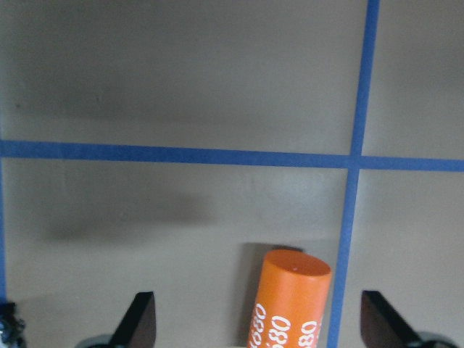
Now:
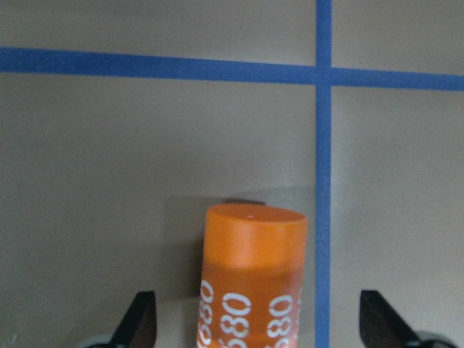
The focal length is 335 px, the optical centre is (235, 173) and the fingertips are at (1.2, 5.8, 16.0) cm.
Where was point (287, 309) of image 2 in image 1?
[312, 329]
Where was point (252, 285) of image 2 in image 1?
[291, 313]
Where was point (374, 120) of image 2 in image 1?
[390, 194]
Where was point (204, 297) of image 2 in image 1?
[258, 315]
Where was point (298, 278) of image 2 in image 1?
[321, 310]
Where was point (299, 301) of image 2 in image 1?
[320, 324]
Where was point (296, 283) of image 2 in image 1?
[320, 313]
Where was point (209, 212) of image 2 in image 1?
[265, 259]
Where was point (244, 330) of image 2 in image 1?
[284, 340]
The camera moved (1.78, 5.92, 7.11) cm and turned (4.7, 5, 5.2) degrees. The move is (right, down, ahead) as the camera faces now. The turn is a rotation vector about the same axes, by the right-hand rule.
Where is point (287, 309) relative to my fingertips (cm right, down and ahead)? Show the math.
Match in image 1: (312, 329)
Lens distortion: small
Without the rotation = (312, 329) rotated by (-4.7, -5, -5.2) degrees = (300, 354)
Disparity in y = 354 − 309 = 45 px
Pixels from centre = 354 − 173 = 181 px
Depth = (focal length × move down − pixels from centre × move ahead) / disparity = (335 × 5.92 − 181 × 7.11) / 45 = (1983.2 − 1286.91) / 45 = 696.29 / 45 = 15.5 cm
Right of the camera = (x − centre x) × depth / focal length = (287 − 235) × 15.5 / 335 = 2.4 cm
Down from the camera = (y − centre y) × depth / focal length = (309 − 173) × 15.5 / 335 = 6.3 cm
Offset = (right, down, depth) − fingertips = (2.4, 6.3, 15.5) − (1.2, 5.8, 16.0) = (1.2, 0.5, -0.5) cm
Would the fingertips close on that exact spot? yes
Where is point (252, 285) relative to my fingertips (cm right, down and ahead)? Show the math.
Match in image 1: (291, 313)
Lens distortion: small
Without the rotation = (291, 313) rotated by (-4.7, -5, -5.2) degrees = (277, 340)
Disparity in y = 340 − 285 = 55 px
Pixels from centre = 340 − 173 = 167 px
Depth = (focal length × move down − pixels from centre × move ahead) / disparity = (335 × 5.92 − 167 × 7.11) / 55 = (1983.2 − 1187.37) / 55 = 795.83 / 55 = 14.5 cm
Right of the camera = (x − centre x) × depth / focal length = (252 − 235) × 14.5 / 335 = 0.7 cm
Down from the camera = (y − centre y) × depth / focal length = (285 − 173) × 14.5 / 335 = 4.8 cm
Offset = (right, down, depth) − fingertips = (0.7, 4.8, 14.5) − (1.2, 5.8, 16.0) = (-0.5, -1.0, -1.5) cm
Would the fingertips close on that exact spot? maybe
